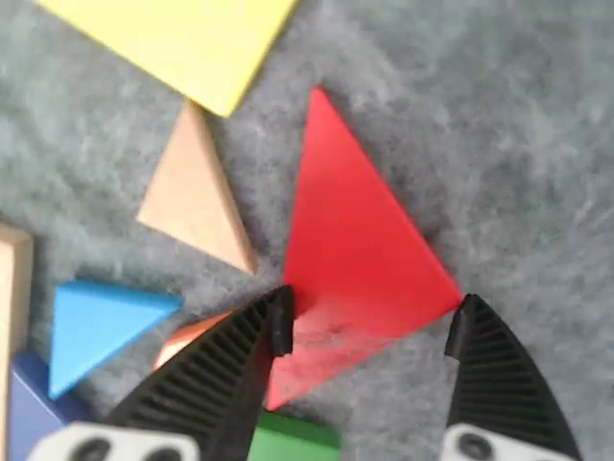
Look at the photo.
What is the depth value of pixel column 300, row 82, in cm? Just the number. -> 10.9
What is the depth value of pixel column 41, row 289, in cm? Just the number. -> 12.8
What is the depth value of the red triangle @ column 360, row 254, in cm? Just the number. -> 11.6
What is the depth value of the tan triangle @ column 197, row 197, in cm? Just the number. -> 11.2
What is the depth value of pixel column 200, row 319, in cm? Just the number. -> 13.1
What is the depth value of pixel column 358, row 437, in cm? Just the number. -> 14.3
